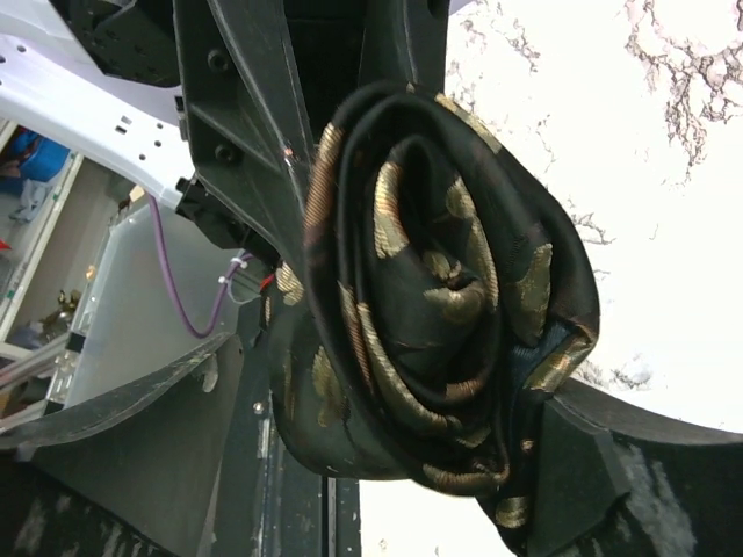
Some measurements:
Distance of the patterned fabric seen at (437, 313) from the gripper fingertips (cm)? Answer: 6.6
